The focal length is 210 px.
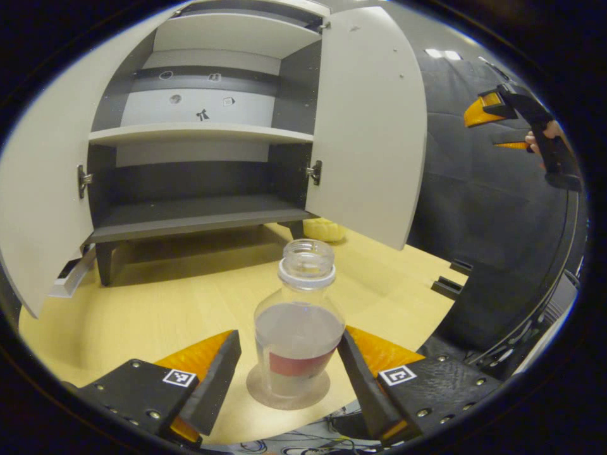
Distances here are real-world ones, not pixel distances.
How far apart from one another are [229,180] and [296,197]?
0.798 ft

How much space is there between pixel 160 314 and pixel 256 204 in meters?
0.365

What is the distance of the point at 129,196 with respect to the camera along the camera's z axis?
1.396ft

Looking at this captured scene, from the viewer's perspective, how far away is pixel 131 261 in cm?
34.4

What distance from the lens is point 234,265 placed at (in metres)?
0.421

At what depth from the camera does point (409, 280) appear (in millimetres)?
436

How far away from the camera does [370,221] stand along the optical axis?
1.141 ft

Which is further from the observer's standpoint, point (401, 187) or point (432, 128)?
point (432, 128)

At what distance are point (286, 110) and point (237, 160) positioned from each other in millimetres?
245

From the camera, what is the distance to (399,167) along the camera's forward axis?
0.939 ft

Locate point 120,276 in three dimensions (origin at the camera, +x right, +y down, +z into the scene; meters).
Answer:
(-0.386, 0.119, 0.286)

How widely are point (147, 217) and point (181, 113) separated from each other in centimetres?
38.8

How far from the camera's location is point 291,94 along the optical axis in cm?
50.0

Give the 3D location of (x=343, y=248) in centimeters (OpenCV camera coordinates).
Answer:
(11.4, 6.8, 56.8)

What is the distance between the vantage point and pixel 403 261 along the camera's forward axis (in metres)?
0.532

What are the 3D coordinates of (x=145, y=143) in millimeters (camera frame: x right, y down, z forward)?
(-423, -271, 382)

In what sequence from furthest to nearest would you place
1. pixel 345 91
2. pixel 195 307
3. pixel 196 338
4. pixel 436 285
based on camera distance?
pixel 436 285, pixel 345 91, pixel 195 307, pixel 196 338

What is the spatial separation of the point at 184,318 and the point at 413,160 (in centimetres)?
45.2

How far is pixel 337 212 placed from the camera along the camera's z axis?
1.336 ft

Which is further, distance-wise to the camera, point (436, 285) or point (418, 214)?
point (418, 214)

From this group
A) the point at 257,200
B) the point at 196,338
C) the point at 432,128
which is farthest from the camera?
the point at 432,128

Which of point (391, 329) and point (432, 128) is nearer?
point (391, 329)

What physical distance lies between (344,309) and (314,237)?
29.5 cm
